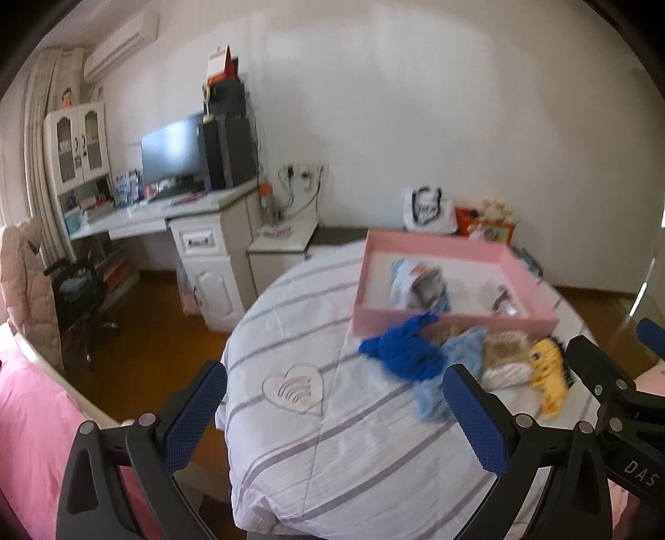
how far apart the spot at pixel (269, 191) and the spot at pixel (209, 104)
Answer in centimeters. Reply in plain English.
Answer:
As the crow flies, the spot at pixel (269, 191) to the spot at pixel (209, 104) is 70.8 cm.
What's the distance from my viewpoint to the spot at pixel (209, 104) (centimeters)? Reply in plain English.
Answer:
The camera is separated from the spot at pixel (209, 104) by 107.6 cm.
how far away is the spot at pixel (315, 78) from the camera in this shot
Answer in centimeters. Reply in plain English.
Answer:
Looking through the camera, the spot at pixel (315, 78) is about 120.5 cm away.
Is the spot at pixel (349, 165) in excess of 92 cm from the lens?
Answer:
Yes.
